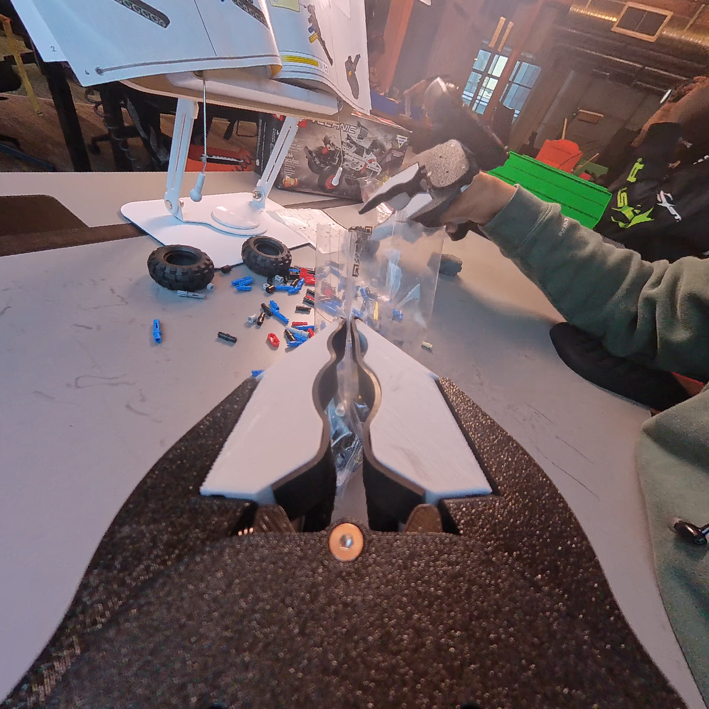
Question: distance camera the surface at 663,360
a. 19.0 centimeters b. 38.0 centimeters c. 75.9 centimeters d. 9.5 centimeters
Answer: b.

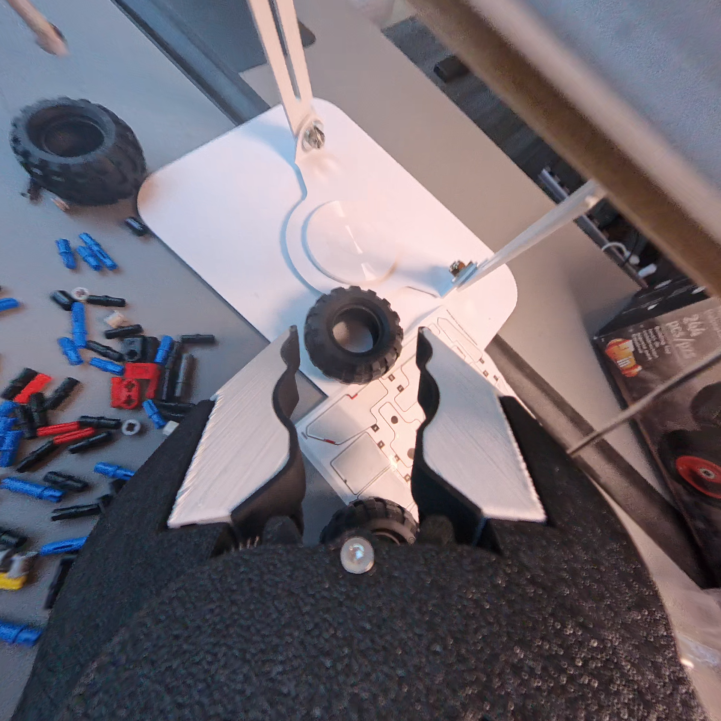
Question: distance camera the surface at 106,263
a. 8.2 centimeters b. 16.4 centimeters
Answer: b.

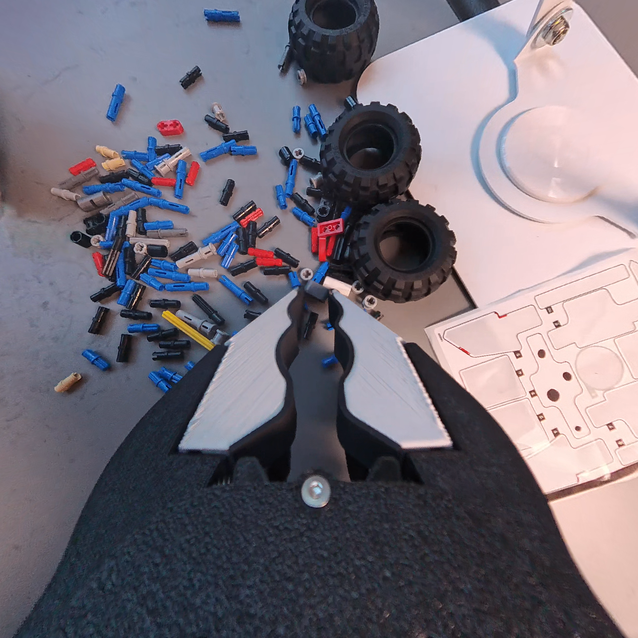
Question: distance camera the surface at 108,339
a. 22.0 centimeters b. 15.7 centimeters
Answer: b.

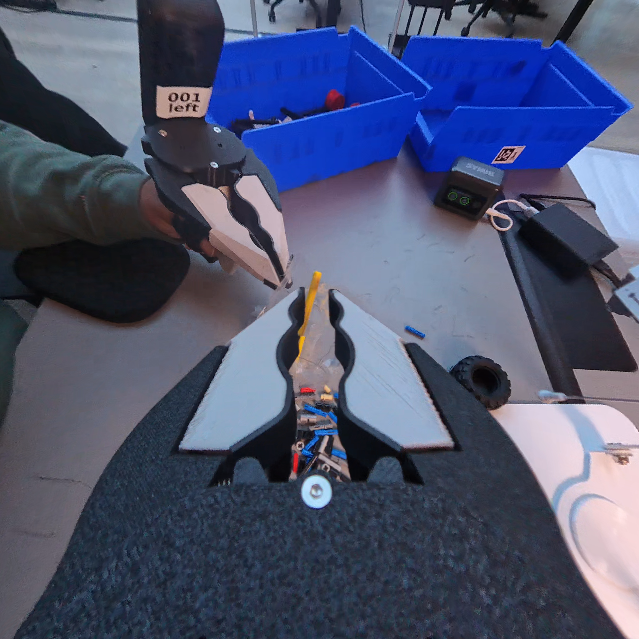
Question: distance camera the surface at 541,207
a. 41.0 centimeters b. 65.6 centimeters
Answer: a.

